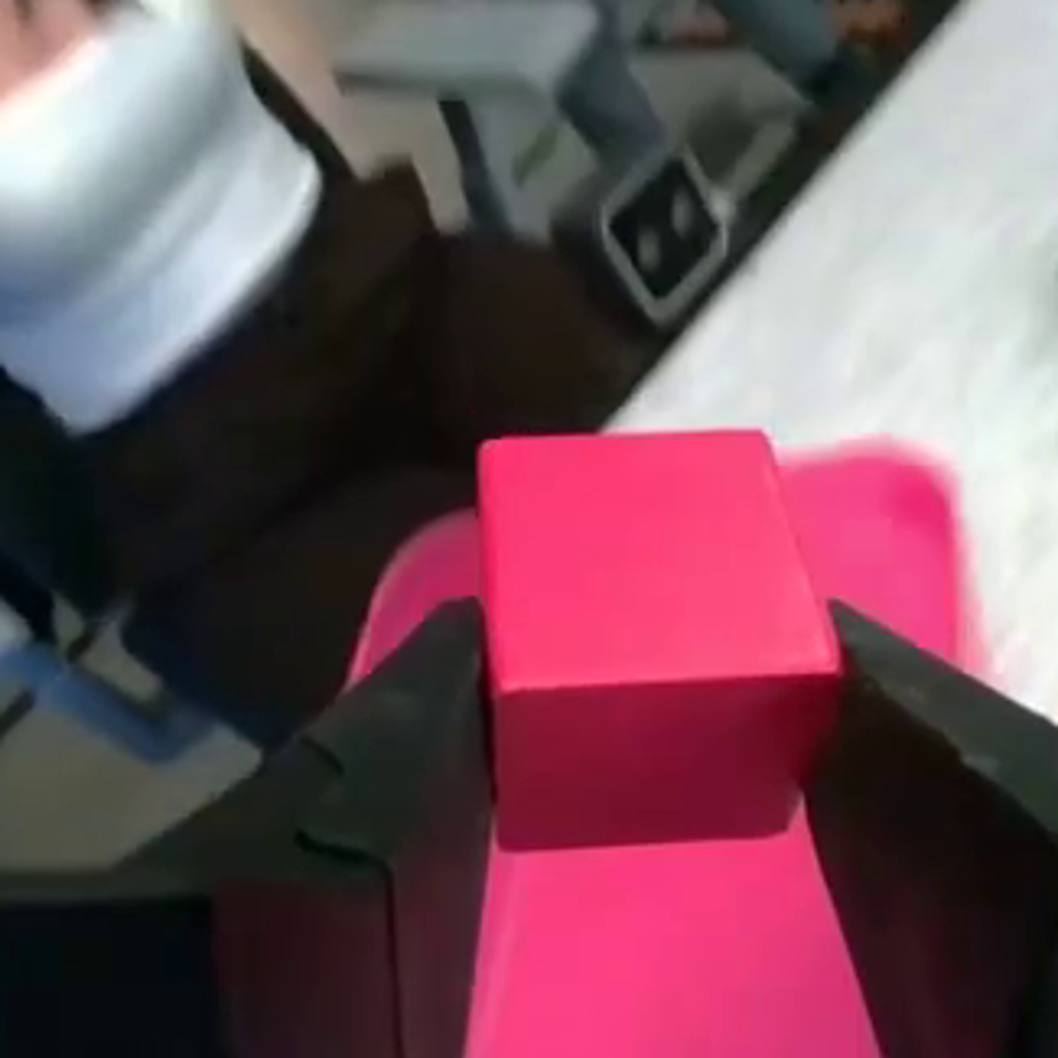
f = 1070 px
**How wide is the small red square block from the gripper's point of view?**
1.1 inches

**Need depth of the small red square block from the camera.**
3.6 inches

